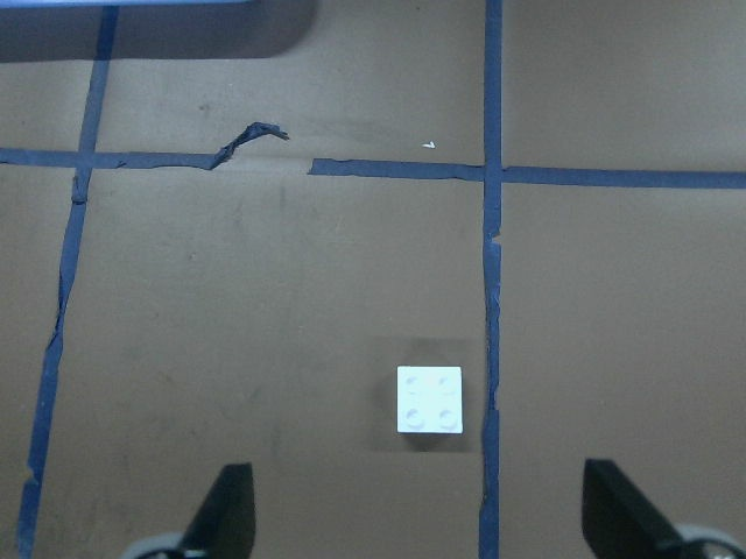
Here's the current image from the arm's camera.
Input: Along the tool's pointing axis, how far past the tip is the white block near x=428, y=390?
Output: 4.2 in
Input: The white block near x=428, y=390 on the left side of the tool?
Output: nope
